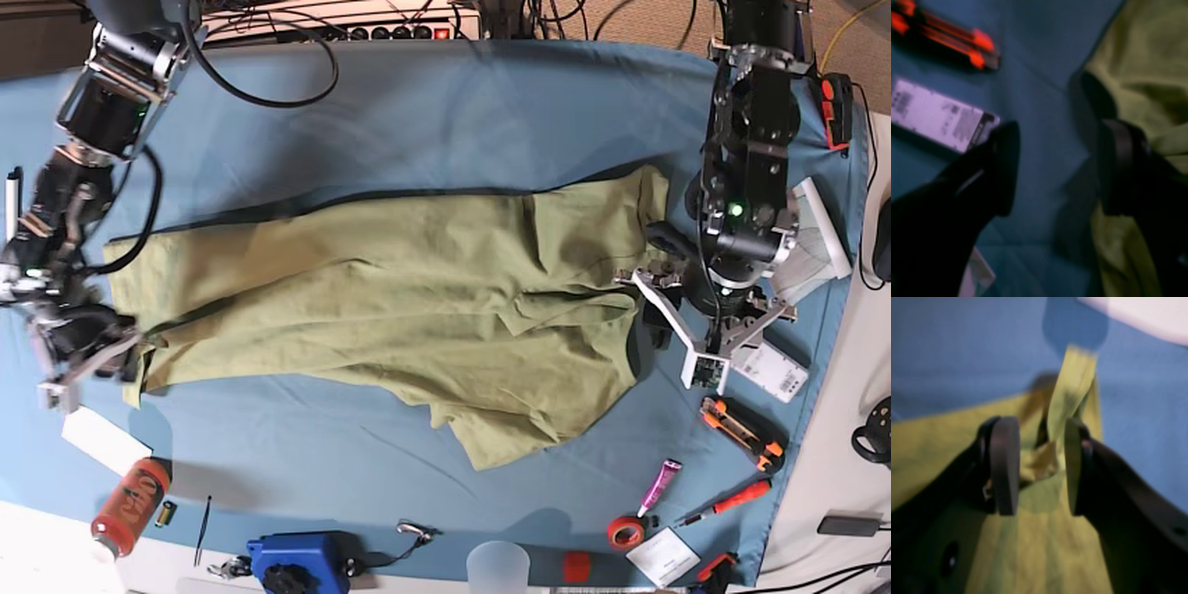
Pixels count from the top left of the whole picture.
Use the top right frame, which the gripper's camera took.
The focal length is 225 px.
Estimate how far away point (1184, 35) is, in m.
0.212
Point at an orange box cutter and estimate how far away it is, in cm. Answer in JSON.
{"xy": [942, 35], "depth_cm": 23.8}
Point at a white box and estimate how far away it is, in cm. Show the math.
Location: (937, 116)
Endpoints: (931, 140), (948, 96)
Size in pixels = √((948 - 931)² + (140 - 96)²) = 47 px
True size ≈ 4.8 cm
Distance = focal length · true size / size in pixels = 225 · 4.8 / 47 = 23.0 cm
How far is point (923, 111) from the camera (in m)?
0.227
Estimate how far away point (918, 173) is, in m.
0.240
